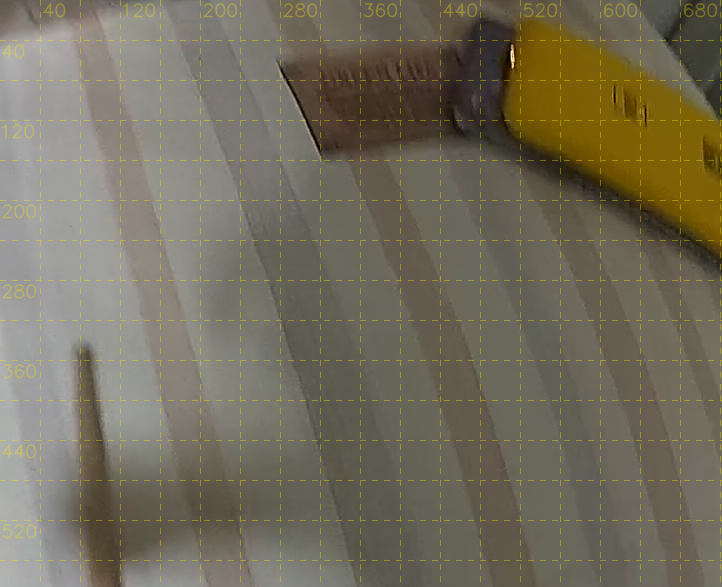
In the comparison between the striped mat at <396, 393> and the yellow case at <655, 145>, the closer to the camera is the striped mat.
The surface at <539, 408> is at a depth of 18.5 cm.
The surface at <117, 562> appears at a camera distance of 14.5 cm.
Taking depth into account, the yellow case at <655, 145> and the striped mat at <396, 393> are 13.5 cm apart.
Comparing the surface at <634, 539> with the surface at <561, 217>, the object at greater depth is the surface at <561, 217>.
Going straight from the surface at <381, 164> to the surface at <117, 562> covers 14.7 cm.
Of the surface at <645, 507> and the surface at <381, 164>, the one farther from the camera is the surface at <381, 164>.
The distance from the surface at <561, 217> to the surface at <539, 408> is 6.9 cm.
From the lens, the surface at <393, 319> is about 18.7 cm away.
